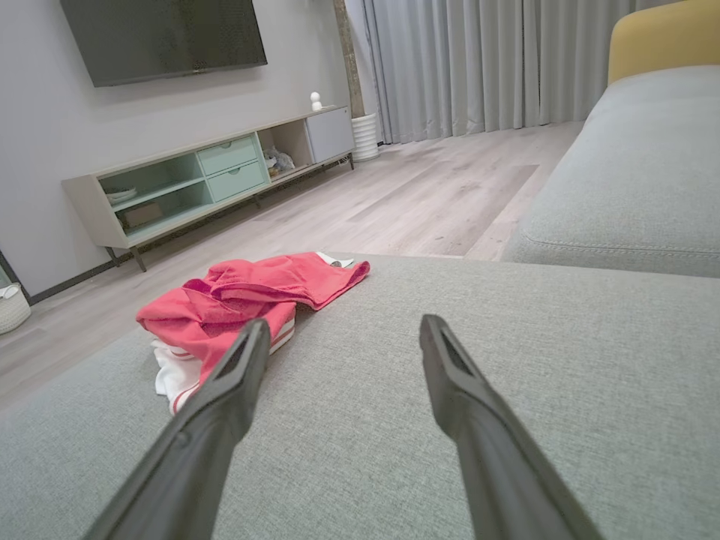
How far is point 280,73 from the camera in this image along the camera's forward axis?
2862mm

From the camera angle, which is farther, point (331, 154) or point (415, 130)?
point (415, 130)

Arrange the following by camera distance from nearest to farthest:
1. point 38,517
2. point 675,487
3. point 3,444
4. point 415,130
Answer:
1. point 675,487
2. point 38,517
3. point 3,444
4. point 415,130

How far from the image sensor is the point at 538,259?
0.53 meters

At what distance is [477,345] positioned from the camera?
268mm

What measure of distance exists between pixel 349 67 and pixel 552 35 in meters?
1.56

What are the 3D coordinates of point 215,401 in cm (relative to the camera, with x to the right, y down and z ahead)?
(-3.0, 2.7, 7.3)

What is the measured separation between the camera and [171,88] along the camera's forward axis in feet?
7.22

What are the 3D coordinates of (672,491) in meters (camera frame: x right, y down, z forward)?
(0.135, 0.096, 0.155)

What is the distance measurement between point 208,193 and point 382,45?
2520 millimetres

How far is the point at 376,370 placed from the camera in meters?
0.27

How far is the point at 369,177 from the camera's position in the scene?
276.1 cm

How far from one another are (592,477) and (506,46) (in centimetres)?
370.1

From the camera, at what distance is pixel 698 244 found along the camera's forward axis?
43.5 cm

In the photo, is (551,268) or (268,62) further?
(268,62)

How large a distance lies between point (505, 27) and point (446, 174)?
1.64m

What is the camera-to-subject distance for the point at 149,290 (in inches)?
62.78

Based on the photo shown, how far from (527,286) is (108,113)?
2.33m

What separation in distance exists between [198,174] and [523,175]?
1749 millimetres

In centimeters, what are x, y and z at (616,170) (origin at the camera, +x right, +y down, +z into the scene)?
(42.1, -16.3, 63.9)

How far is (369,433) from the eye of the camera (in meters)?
0.22

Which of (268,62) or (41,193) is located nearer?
(41,193)

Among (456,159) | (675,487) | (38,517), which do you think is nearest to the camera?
(675,487)
